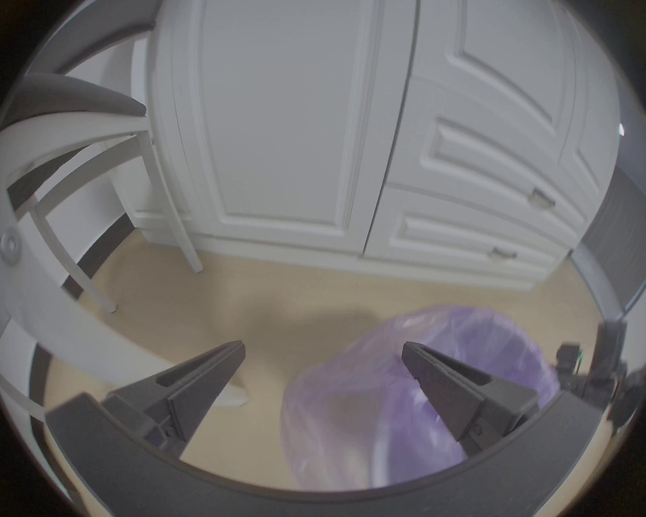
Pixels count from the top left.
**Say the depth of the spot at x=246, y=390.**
262 mm

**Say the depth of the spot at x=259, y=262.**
482 mm

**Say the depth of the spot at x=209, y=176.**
305 mm

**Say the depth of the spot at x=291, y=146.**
259 mm

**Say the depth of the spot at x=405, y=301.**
425 mm

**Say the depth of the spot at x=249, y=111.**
218 mm

